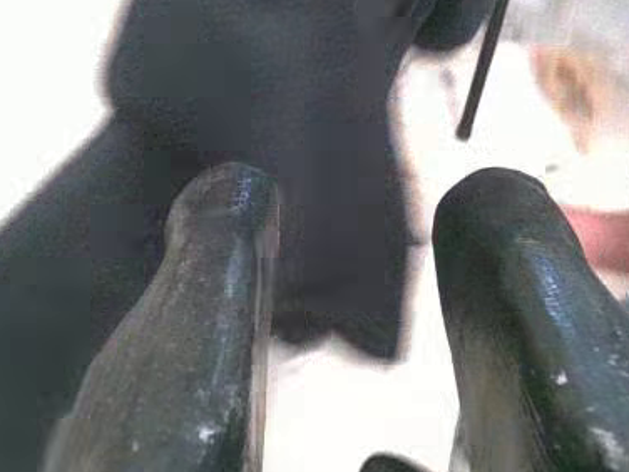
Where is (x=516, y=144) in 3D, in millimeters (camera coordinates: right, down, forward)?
(303, -138, 1010)

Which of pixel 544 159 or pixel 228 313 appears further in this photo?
pixel 544 159

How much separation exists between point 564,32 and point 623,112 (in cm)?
18.4

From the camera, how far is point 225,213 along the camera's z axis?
0.276 feet

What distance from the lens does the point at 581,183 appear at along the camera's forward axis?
3.252 feet

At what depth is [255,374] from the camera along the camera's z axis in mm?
65

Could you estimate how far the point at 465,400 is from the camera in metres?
0.089

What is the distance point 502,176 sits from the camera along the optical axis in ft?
0.309

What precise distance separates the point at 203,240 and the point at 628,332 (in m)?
0.045

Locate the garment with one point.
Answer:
(253,94)

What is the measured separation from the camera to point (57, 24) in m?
0.994

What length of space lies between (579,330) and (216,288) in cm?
3.5

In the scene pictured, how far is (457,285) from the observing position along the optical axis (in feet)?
0.299

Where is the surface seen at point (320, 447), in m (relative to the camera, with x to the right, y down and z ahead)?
(0.006, 0.234, 0.776)

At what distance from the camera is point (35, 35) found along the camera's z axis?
0.979 meters

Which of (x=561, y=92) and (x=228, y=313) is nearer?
(x=228, y=313)

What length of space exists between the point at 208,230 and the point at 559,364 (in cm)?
4.1

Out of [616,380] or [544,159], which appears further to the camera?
[544,159]
